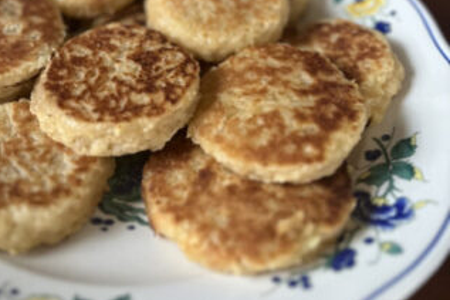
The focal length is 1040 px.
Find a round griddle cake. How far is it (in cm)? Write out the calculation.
Pixel: (239, 211)
Endpoints: (142, 194), (338, 231)
Span in the image = √((338 - 142)² + (231 - 194)²) = 199 px
Real span ≈ 6.9 cm
Distance = focal length × real span / span in the image = 1040 × 6.9 / 199 = 36.1 cm
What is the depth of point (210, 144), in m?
0.379
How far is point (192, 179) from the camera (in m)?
0.377
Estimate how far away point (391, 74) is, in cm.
40.7
